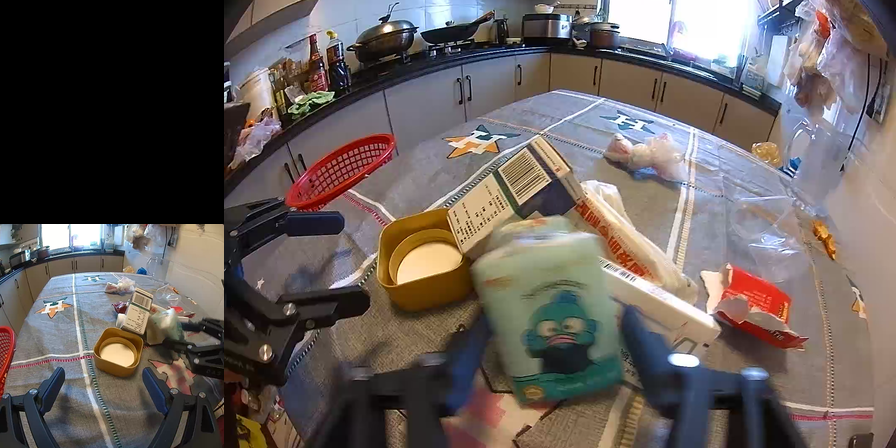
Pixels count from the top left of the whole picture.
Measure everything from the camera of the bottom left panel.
What is the true 3D distance from the yellow square lid at pixel (118, 351) to the point at (98, 419)? In mm, please.
Answer:
roughly 108 mm
How far is the grey tablecloth at pixel (51, 335) from me, looking through this camera? In mm, please.
Answer:
roughly 185 mm
Less than 200 mm from the camera: is that where the white barcode carton at pixel (139, 312) is? Answer yes or no.
Answer:
yes
Give the depth of the yellow square lid at pixel (118, 351) relative to the camera. In mm, please.
Answer:
roughly 176 mm
